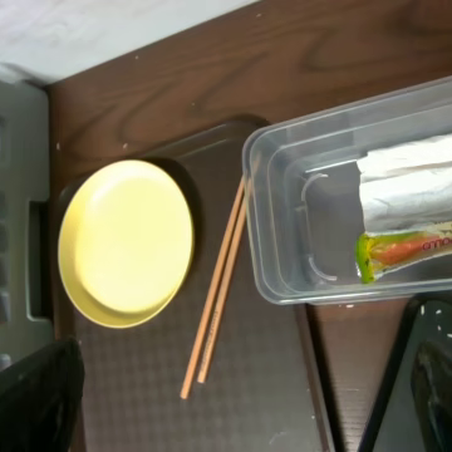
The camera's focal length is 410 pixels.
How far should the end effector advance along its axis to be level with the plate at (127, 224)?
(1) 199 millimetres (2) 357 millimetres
2
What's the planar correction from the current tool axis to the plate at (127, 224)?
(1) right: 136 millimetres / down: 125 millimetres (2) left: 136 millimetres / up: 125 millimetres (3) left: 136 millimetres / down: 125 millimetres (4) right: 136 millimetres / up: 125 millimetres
3
